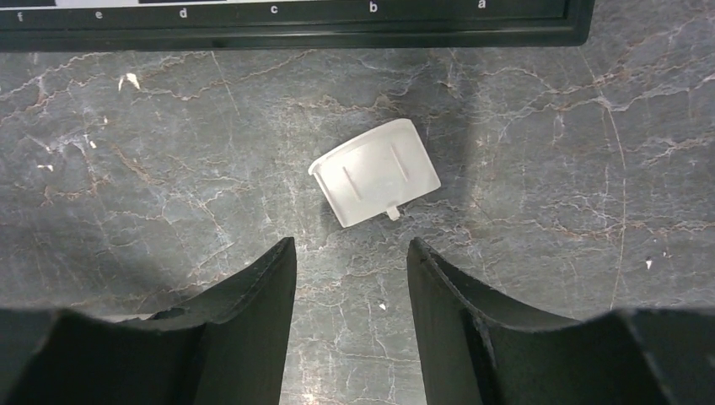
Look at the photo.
What's the distance to the small white battery cover at (x=375, y=173) from the camera position? Reply in plain English.
About 15.8 cm from the camera.
What's the distance to pixel (x=138, y=101) from the camera position? Reply in plain English.
About 17.0 cm from the camera.
What's the distance to pixel (x=96, y=89) from the camera position? Reply in plain English.
About 17.2 cm from the camera.
What's the distance to pixel (x=579, y=290) from the camera position? Reply in plain English.
About 16.4 cm from the camera.
What's the distance to pixel (x=270, y=287) from the camera position? Reply in plain English.
About 9.9 cm from the camera.
What's the distance to pixel (x=244, y=315) from the camera position? Reply in plain English.
About 7.8 cm from the camera.
Please give distance of the small white battery cover at (x=375, y=173) from pixel (x=588, y=172). Reply in plain English.
Around 8.7 cm, point to point.
depth of pixel (x=444, y=140)
Reply in plain English.
About 15.3 cm from the camera.
